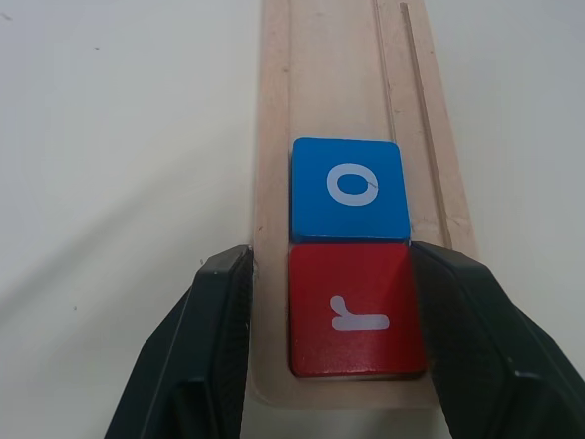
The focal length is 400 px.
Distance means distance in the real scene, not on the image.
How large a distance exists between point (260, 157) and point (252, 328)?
49mm

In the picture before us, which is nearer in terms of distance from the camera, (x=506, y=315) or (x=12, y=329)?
(x=506, y=315)

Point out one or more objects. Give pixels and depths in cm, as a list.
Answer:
- long pale wooden tray (320, 68): 13.5 cm

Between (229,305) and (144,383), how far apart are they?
0.019 metres

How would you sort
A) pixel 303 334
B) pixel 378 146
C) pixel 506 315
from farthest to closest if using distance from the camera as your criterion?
pixel 378 146, pixel 303 334, pixel 506 315

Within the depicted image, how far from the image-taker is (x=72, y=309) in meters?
0.102

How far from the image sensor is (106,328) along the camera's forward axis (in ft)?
0.328

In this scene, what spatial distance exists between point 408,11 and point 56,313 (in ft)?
0.498

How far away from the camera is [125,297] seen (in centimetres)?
10.3

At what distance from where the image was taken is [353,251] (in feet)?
0.324

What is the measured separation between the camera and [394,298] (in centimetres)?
9.5

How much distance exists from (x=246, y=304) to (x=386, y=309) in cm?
3.3

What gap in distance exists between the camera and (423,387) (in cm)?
8.9

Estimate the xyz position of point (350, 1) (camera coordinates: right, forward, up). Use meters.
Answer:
(0.022, 0.149, 0.084)

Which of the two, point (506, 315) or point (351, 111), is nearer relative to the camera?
point (506, 315)

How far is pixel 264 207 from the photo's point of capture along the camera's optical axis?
10.9cm

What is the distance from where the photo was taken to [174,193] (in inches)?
4.56

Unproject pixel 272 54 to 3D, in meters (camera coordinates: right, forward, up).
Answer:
(-0.007, 0.132, 0.056)
